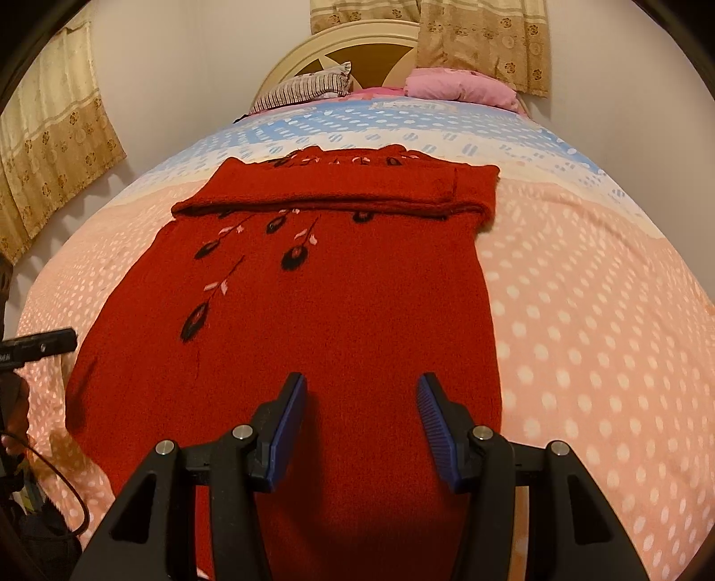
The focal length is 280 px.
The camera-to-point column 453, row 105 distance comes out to 80.7 centimetres.
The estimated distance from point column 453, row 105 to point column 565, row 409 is 112.8 centimetres.
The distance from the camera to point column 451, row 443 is 7.0 centimetres.
